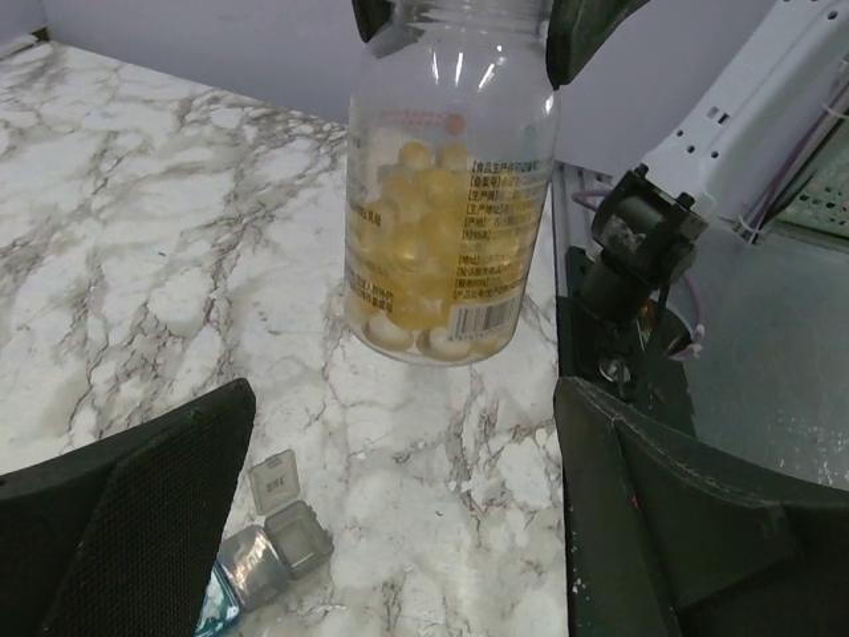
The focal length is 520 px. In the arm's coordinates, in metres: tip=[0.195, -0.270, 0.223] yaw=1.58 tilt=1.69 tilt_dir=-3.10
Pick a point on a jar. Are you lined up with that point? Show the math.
Jar: pixel (453, 132)
Spot straight below the gripper: (404, 390)
Offset right in the picture ≈ -0.002 m
Offset up in the picture ≈ 0.007 m
Picture right, in the arm's axes = (cos(yaw), sin(yaw)) = (cos(1.58), sin(1.58)) = (-0.009, 1.000)
Picture up, in the arm's axes = (-sin(yaw), cos(yaw)) = (-1.000, -0.009)
Move = offset right × picture right + offset up × picture up = -0.002 × (-0.009, 1.000) + 0.007 × (-1.000, -0.009) = (-0.007, -0.002) m
New position = tip + move = (0.195, -0.270) + (-0.007, -0.002) = (0.188, -0.272) m
Length of the move = √((-0.007)² + (-0.002)²) = 0.007 m
Lined up (within 0.02 m)? 0.007 < 0.02, so yes
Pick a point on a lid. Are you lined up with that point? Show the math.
Lid: pixel (275, 485)
Spot straight below the gripper: (404, 390)
Offset right in the picture ≈ -0.047 m
Offset up in the picture ≈ 0.058 m (measured parallel to the ground, though from here the point appears below the landing spot)
Picture right, in the arm's axes = (cos(yaw), sin(yaw)) = (cos(1.58), sin(1.58)) = (-0.009, 1.000)
Picture up, in the arm's axes = (-sin(yaw), cos(yaw)) = (-1.000, -0.009)
Move = offset right × picture right + offset up × picture up = -0.047 × (-0.009, 1.000) + 0.058 × (-1.000, -0.009) = (-0.058, -0.048) m
New position = tip + move = (0.195, -0.270) + (-0.058, -0.048) = (0.137, -0.318) m
Length of the move = √((-0.058)² + (-0.048)²) = 0.075 m
Lined up (within 0.02 m)? 0.075 ≥ 0.02, so no
